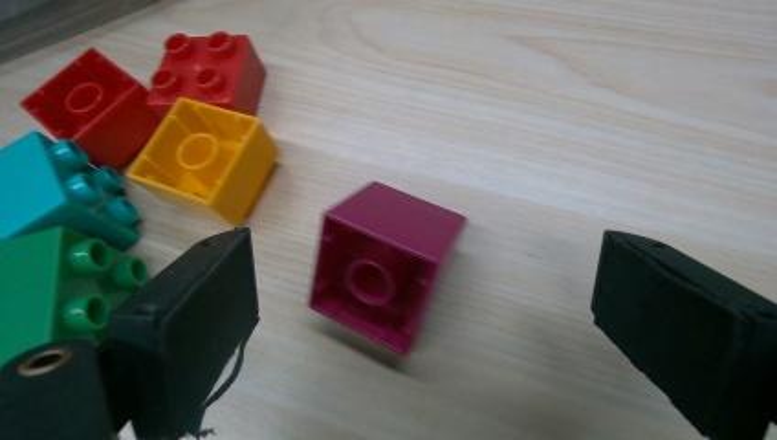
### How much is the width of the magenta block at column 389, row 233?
I'd say 31 mm.

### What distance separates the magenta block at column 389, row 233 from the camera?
About 102 mm from the camera.

